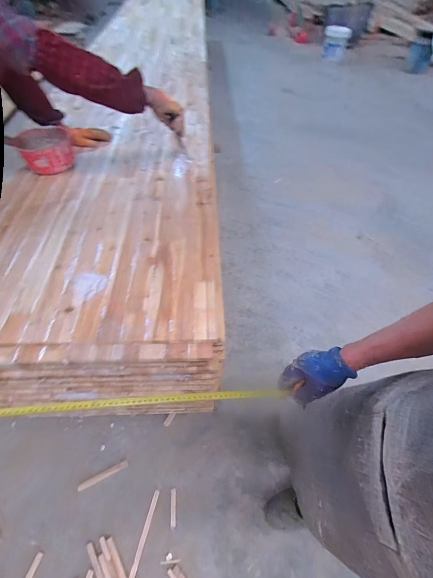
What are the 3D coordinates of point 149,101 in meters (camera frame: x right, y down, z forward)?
(-0.214, -0.600, 0.878)

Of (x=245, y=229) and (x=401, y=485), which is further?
(x=245, y=229)

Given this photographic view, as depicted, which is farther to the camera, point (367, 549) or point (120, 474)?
point (120, 474)

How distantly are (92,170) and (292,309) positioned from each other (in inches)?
46.22

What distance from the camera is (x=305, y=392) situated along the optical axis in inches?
20.05

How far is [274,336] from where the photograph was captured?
1.41 m

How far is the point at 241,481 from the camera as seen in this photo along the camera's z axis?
41.54 inches

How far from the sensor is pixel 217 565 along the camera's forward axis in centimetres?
90.3

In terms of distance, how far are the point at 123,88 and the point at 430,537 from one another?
42.67 inches

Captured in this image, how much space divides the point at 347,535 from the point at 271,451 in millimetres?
617

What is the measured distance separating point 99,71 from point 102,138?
1.817 ft

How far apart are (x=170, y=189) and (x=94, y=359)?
613mm

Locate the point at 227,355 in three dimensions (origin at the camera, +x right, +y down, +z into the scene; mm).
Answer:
(53, 318, 1309)

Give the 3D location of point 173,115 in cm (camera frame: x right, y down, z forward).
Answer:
(-14.8, -59.7, 94.2)

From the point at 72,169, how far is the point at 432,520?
4.247 feet

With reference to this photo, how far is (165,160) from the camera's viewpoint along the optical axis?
3.700 ft

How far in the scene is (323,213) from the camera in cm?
211.2

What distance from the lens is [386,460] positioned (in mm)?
358

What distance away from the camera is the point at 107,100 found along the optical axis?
2.631 ft

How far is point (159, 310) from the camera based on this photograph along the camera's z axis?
67.6 centimetres

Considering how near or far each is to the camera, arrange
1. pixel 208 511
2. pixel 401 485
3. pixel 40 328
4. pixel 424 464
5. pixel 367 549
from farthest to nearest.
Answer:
pixel 208 511, pixel 40 328, pixel 367 549, pixel 401 485, pixel 424 464

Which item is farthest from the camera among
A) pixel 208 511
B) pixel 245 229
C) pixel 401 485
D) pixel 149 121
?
pixel 245 229
